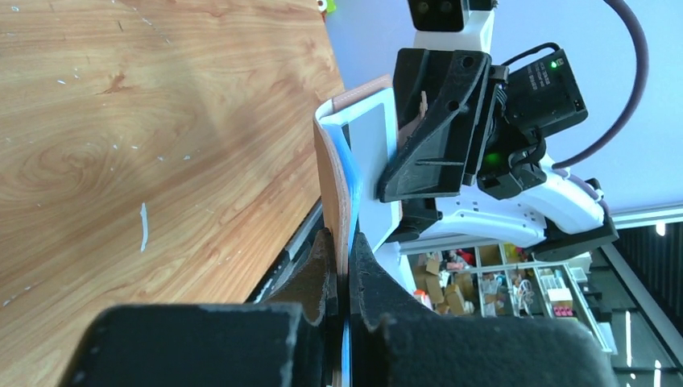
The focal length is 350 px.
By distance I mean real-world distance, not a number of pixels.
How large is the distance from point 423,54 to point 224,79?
0.21 metres

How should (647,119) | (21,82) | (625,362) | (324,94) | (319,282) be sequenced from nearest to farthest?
1. (319,282)
2. (21,82)
3. (324,94)
4. (647,119)
5. (625,362)

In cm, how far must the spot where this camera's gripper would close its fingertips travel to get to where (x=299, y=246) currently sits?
29.3

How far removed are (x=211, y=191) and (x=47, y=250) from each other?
13.3 centimetres

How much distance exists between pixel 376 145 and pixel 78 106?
18.4cm

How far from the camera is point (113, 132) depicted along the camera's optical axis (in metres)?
0.23

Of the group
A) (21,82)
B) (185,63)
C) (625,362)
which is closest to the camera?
(21,82)

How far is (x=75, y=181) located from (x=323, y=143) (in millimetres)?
166

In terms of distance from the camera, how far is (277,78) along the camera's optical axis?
0.45 metres

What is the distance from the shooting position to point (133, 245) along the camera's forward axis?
0.23 meters

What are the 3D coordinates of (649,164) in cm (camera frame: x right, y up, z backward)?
(58.8, 6.4, -67.0)

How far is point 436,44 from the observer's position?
0.875ft

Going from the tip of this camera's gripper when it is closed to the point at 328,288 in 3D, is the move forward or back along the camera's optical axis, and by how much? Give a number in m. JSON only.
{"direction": "back", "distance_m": 0.062}

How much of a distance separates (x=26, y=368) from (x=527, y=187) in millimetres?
424

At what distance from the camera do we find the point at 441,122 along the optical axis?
226 mm

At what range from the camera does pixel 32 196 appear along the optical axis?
0.18 metres

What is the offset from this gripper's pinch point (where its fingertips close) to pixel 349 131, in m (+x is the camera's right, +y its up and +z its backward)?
(0.002, 0.050, -0.025)

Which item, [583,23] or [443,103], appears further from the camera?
[583,23]

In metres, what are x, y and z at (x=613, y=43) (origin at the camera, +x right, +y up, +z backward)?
(0.463, 0.268, -0.600)

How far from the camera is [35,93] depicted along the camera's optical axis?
19.1cm

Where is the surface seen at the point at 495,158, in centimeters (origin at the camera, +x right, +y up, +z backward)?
(15.0, 3.9, -35.3)

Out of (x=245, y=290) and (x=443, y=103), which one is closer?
(x=443, y=103)

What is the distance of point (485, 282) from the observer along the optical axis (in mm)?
4540

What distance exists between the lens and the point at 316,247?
0.395 ft

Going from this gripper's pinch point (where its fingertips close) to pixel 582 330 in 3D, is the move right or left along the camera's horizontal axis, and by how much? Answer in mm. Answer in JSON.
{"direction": "right", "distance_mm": 25}

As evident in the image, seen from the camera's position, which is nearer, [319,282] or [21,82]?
[319,282]

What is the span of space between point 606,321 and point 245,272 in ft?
16.03
